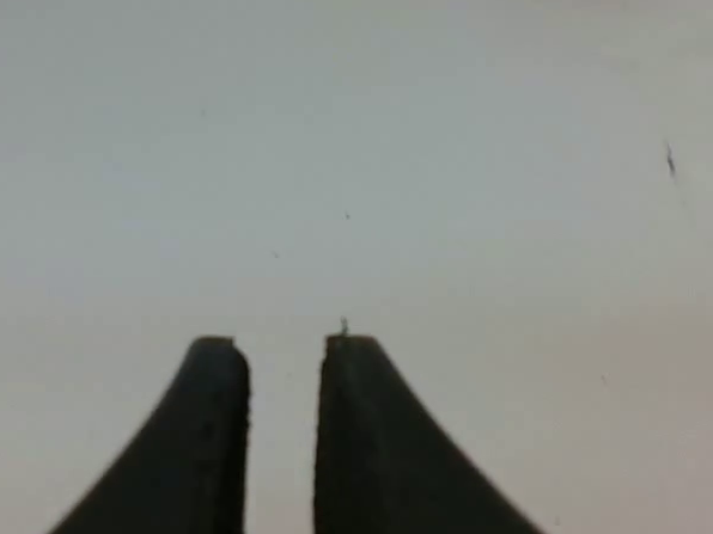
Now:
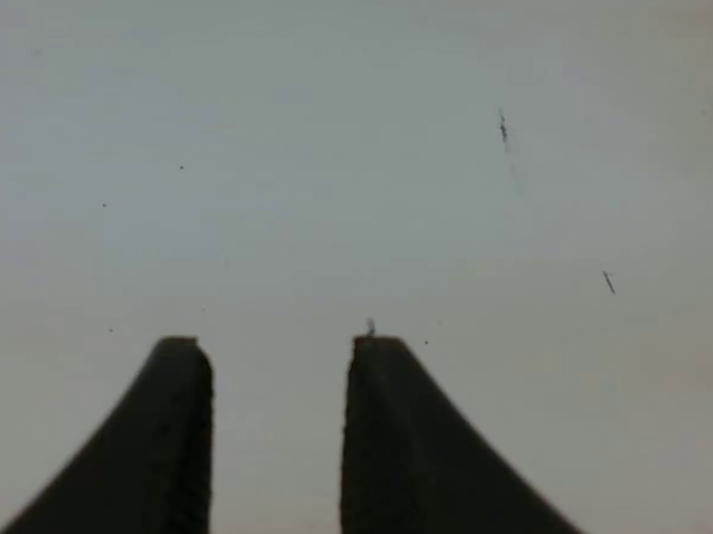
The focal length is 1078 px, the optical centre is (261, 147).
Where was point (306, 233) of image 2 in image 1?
[477, 281]
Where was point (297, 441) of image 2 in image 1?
hidden
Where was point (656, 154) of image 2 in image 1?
out of view
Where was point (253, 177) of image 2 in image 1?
[420, 227]
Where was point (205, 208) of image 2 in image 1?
[376, 260]
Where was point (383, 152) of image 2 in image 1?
[548, 196]
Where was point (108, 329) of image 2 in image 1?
[293, 381]
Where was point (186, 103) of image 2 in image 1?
[350, 158]
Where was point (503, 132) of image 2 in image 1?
[669, 169]
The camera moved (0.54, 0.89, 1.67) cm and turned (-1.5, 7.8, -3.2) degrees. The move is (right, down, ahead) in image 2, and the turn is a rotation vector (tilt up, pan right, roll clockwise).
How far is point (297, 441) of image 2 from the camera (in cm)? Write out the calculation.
Same point in image 1: hidden, so can't triangulate
Depth ≈ 27.4 cm
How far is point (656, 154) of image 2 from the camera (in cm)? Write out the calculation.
Same point in image 1: out of view, so can't triangulate
Depth ≈ 35.4 cm
